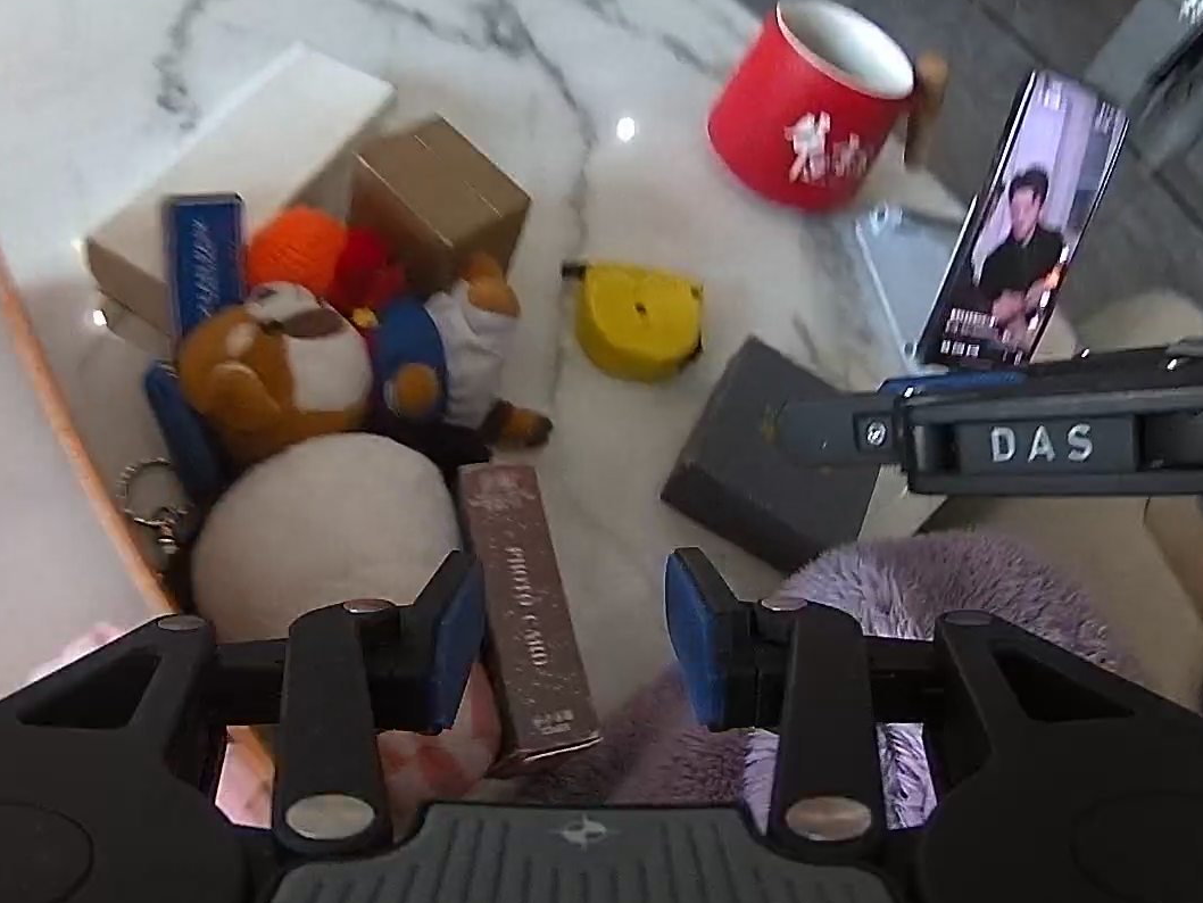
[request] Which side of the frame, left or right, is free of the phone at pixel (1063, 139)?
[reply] Left.
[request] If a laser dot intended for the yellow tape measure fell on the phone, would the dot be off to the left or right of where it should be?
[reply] Right.
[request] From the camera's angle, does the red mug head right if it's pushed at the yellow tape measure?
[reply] No.
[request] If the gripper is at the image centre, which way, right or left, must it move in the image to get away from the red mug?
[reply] Left.
